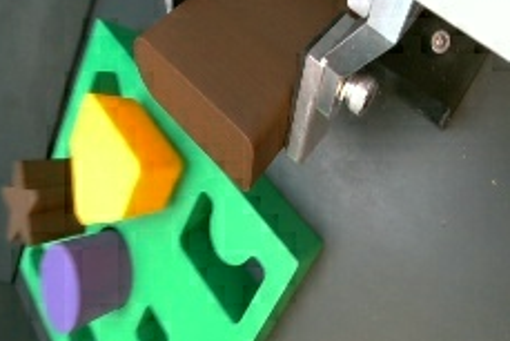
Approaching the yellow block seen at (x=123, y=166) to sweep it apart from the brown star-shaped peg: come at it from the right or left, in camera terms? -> Left.
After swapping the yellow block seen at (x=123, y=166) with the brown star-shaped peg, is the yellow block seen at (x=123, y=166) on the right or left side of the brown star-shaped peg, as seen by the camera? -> Left.
